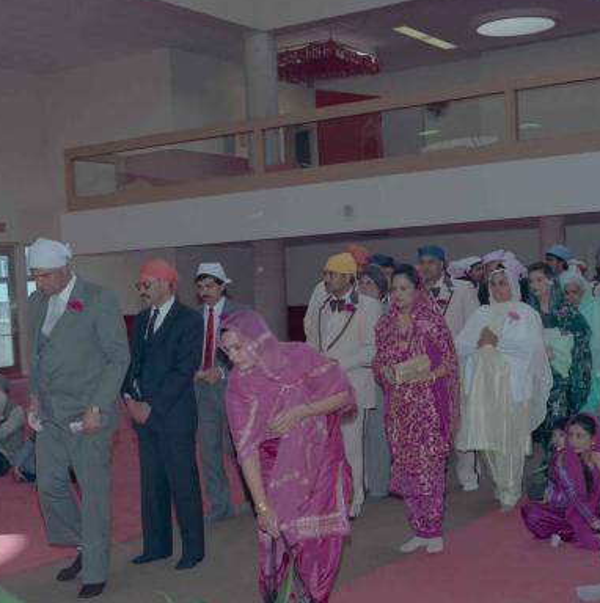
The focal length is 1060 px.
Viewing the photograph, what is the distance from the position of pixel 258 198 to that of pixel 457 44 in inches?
208

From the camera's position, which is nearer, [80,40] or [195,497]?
[195,497]

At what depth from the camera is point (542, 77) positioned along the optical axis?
32.5ft

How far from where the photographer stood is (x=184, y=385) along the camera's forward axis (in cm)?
505

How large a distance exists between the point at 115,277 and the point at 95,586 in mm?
11076

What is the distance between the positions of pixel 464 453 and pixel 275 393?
12.1 ft

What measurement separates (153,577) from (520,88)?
674 centimetres

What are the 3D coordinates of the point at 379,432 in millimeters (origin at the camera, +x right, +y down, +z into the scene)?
(510, 844, 6786)

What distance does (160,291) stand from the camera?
5.05 m

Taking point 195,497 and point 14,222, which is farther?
point 14,222

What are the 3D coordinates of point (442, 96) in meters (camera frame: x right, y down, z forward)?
(1.36, -1.95, 10.42)

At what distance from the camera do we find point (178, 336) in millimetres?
5075

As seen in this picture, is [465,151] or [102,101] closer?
[465,151]

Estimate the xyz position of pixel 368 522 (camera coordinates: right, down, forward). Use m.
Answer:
(0.39, 1.25, 5.95)

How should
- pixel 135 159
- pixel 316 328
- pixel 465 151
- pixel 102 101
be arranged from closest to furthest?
pixel 316 328, pixel 465 151, pixel 135 159, pixel 102 101

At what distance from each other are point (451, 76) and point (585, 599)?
43.0 ft

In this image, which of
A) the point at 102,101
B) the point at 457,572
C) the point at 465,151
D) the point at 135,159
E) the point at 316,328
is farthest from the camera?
the point at 102,101

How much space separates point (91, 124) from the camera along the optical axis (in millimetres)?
16044

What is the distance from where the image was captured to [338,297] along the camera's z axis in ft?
19.8

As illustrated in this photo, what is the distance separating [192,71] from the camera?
1544 centimetres

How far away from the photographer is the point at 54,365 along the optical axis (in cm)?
459

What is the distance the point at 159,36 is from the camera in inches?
567

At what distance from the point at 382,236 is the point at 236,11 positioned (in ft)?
15.6
